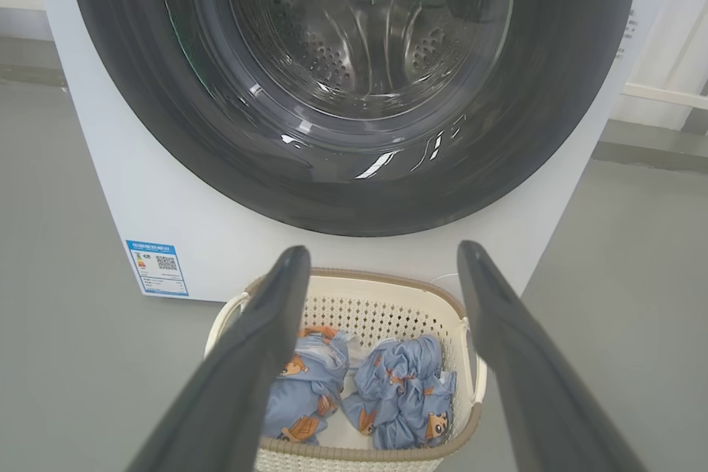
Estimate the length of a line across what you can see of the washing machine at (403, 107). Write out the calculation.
Actual span ~ 59.7 cm
Opposite edges: (75, 107), (610, 107)
Span in the image = 610 - 75 = 535 px
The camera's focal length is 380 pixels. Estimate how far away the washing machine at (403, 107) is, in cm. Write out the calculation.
Distance = focal length * actual span / span in the image = 380 * 59.7 / 535 = 42.4 cm
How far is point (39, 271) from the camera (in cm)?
62.1
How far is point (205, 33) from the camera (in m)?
0.379
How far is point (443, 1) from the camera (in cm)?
38.7
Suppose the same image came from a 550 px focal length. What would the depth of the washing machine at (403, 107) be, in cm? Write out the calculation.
Distance = focal length * actual span / span in the image = 550 * 59.7 / 535 = 61.4 cm
